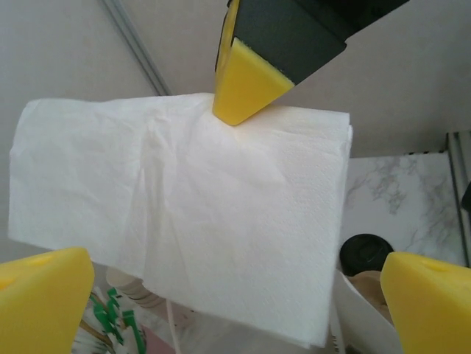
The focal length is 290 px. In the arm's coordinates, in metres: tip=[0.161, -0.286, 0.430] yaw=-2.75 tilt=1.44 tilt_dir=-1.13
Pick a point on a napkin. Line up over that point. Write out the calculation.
Napkin: pixel (206, 214)
Going straight down, the gripper lands at: (285, 336)
Gap right in the image ≈ -0.025 m
Gap up in the image ≈ 0.048 m
Image right, in the arm's axes = (cos(yaw), sin(yaw)) = (cos(-2.75), sin(-2.75)) = (-0.924, -0.382)
Image up, in the arm's axes = (-sin(yaw), cos(yaw)) = (0.382, -0.924)
Move = gap right × image right + gap up × image up = -0.025 × (-0.924, -0.382) + 0.048 × (0.382, -0.924) = (0.041, -0.035) m
Goal = tip + move = (0.161, -0.286) + (0.041, -0.035) = (0.202, -0.321) m
Distance to move = √(0.041² + (-0.035)²) = 0.054 m
Lined up before the move (within 0.02 m)? 0.054 ≥ 0.02, so no
